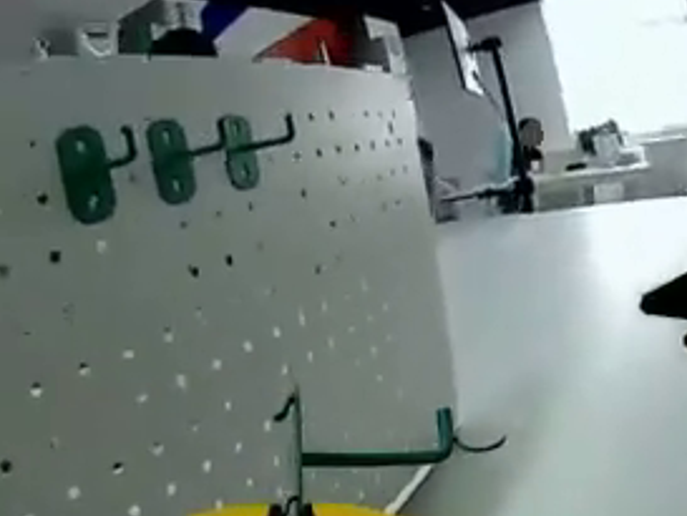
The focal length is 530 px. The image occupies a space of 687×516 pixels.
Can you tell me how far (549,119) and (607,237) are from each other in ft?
14.277

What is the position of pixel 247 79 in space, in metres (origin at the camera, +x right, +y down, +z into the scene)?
(-0.057, -0.109, 0.309)

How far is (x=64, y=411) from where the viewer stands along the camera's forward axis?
20.1 centimetres

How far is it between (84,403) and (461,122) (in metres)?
5.230

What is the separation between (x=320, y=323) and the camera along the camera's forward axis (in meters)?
0.356

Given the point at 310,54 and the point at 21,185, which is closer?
the point at 21,185

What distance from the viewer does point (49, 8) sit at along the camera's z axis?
2497mm

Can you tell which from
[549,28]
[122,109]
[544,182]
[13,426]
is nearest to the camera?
[13,426]

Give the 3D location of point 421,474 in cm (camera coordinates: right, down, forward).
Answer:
(7.7, 20.3, 47.3)

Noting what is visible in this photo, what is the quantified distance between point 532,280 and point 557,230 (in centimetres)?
57.7

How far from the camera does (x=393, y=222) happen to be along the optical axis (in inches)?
17.75

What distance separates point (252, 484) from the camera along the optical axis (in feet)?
0.963

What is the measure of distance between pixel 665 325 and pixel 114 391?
0.731 meters

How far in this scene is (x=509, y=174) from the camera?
218.4cm

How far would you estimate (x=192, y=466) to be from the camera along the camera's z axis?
258 millimetres

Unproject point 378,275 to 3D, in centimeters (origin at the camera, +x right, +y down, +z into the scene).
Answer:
(2.8, 1.4, 42.4)

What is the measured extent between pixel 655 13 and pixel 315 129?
5804mm

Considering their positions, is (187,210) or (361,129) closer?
(187,210)

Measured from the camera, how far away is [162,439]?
244 millimetres

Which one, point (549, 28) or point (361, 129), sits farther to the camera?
point (549, 28)

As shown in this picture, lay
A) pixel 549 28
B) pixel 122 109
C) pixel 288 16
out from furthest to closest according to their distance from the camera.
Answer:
1. pixel 549 28
2. pixel 288 16
3. pixel 122 109

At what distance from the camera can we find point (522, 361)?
2.282 ft

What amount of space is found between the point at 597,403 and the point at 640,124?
5275 millimetres
